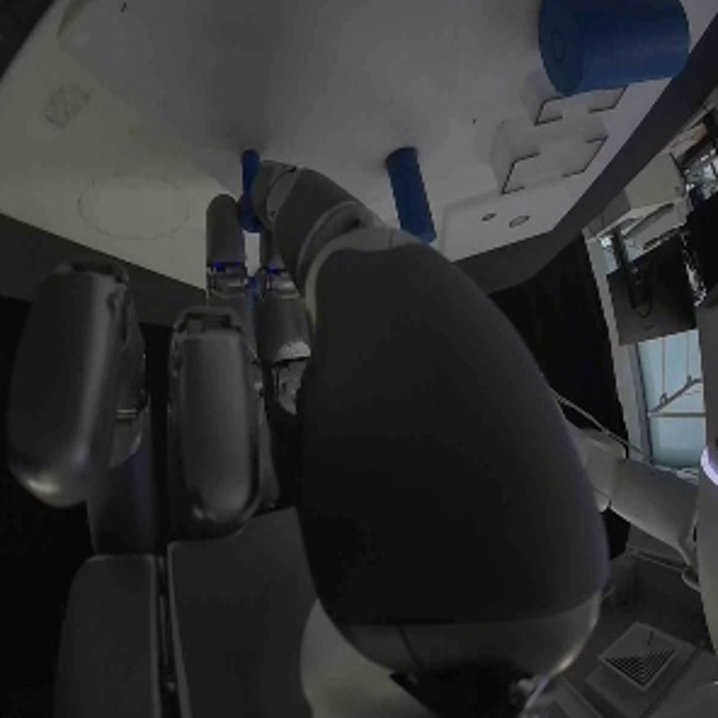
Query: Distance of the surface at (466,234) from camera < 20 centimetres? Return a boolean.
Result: false
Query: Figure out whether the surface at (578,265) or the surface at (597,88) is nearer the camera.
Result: surface at (597,88)
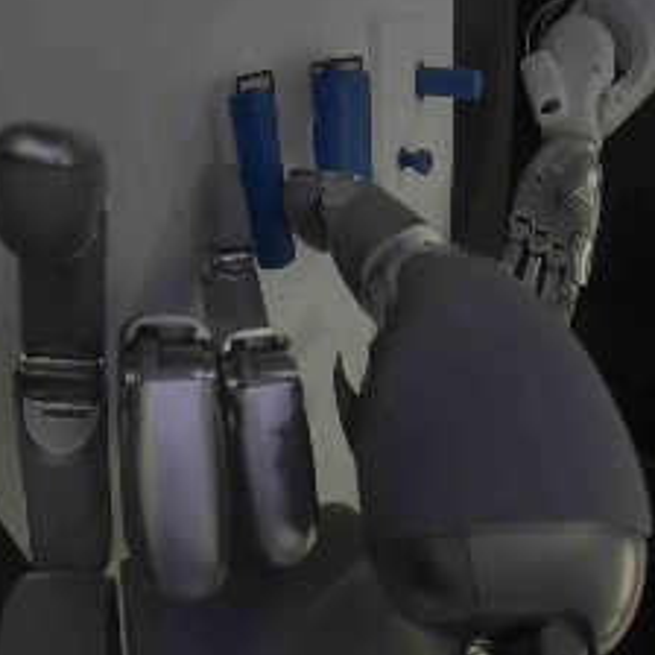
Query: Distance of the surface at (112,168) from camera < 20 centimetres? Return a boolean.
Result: true
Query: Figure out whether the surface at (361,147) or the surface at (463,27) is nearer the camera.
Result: surface at (361,147)
